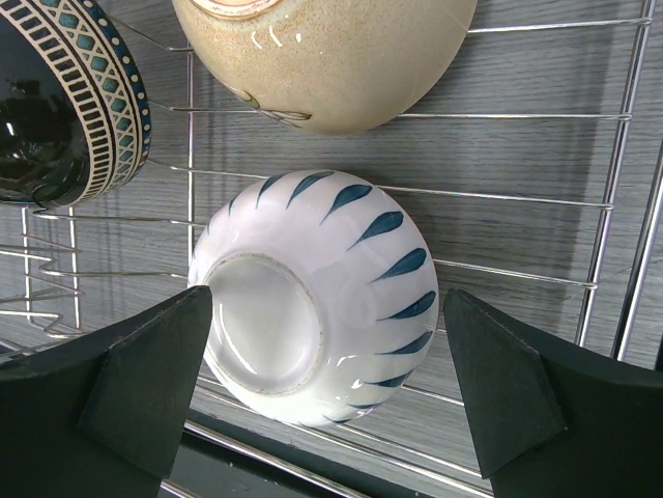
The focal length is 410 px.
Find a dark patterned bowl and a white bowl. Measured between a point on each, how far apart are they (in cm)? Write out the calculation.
Dark patterned bowl: at (75, 108), depth ≈ 16.7 cm
White bowl: at (316, 267), depth ≈ 14.5 cm
Difference in the image plane ≈ 12.1 cm
Depth difference = 16.7 - 14.5 = 2.2 cm
Distance = sqrt(difference in the image plane^2 + depth difference^2) = sqrt(12.1^2 + 2.2^2) = 12.3 cm
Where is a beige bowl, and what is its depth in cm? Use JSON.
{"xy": [272, 52], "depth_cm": 13.7}
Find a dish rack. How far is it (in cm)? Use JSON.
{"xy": [56, 287], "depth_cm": 34.1}
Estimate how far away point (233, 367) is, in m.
0.159
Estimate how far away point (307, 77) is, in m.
0.142
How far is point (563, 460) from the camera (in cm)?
7.5
